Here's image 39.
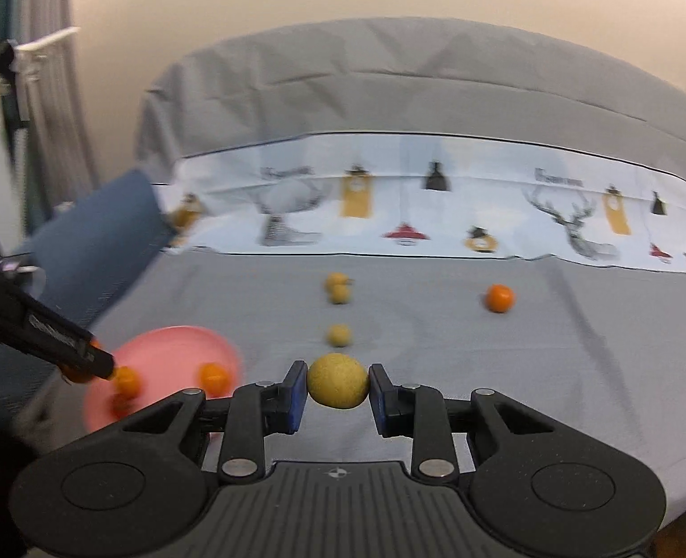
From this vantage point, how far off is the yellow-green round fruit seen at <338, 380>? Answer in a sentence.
It's about 5.0 in away.
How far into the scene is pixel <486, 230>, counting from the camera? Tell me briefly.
Depth: 23.3 in.
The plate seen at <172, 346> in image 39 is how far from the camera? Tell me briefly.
Maybe 15.3 in.
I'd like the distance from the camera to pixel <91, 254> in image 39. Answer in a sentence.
Pixel <91, 254> in image 39 sits about 16.7 in away.
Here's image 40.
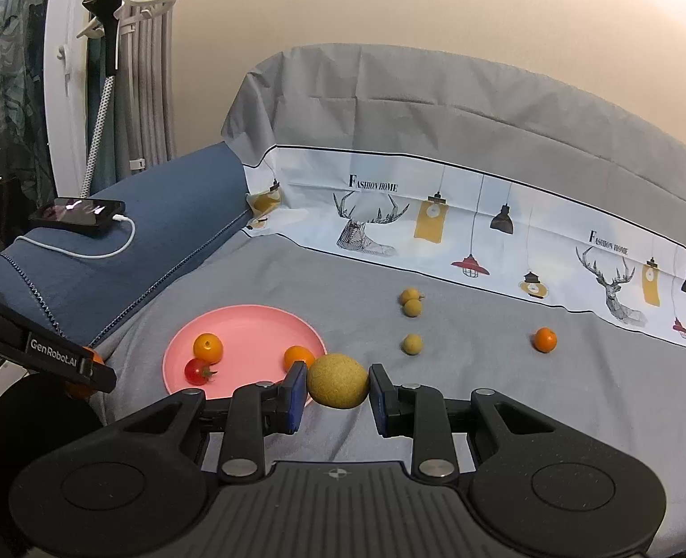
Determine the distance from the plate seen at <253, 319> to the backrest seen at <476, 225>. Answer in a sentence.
The distance is about 20.9 in.
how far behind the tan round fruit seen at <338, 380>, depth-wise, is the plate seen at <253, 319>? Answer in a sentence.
The plate seen at <253, 319> is 12.7 in farther back.
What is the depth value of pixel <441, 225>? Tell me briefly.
Roughly 28.4 in from the viewpoint.
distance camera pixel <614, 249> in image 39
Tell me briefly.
Maybe 20.6 in.
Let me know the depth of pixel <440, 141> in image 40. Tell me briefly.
25.9 in from the camera.
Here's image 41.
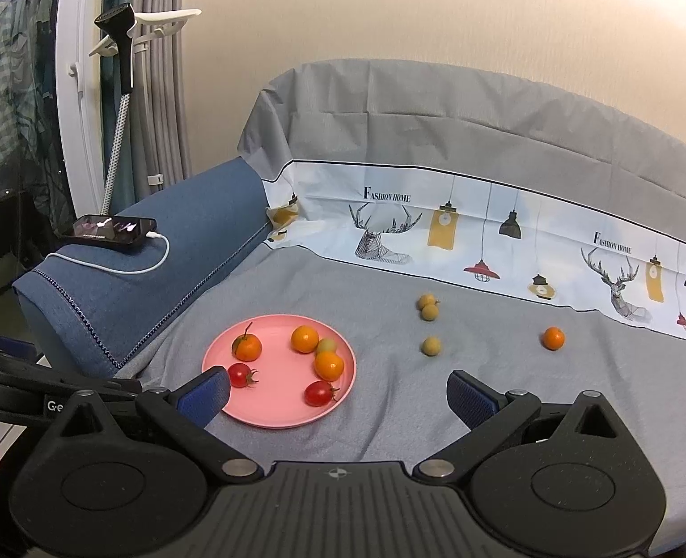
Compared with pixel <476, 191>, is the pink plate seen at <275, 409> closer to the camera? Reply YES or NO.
YES
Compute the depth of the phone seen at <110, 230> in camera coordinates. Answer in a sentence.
The phone seen at <110, 230> sits about 15.7 in away.
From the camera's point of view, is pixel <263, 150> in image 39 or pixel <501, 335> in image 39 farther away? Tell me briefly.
Looks like pixel <263, 150> in image 39.
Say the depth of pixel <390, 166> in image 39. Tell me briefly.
Maybe 26.0 in.
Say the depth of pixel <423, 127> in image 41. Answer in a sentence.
It's about 27.2 in away.
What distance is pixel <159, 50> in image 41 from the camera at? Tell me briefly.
30.6 in.
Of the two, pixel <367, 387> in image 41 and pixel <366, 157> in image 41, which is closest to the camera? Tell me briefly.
Looks like pixel <367, 387> in image 41.
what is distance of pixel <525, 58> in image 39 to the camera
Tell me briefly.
Approximately 21.1 in.
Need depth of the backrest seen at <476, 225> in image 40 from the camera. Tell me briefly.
28.0 in.
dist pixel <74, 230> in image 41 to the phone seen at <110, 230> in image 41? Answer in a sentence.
I get 2.8 in.
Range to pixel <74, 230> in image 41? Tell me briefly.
Depth: 15.2 in.
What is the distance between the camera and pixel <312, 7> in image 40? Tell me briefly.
Roughly 27.2 in from the viewpoint.
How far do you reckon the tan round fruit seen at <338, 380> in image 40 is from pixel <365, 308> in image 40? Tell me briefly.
~15.5 in
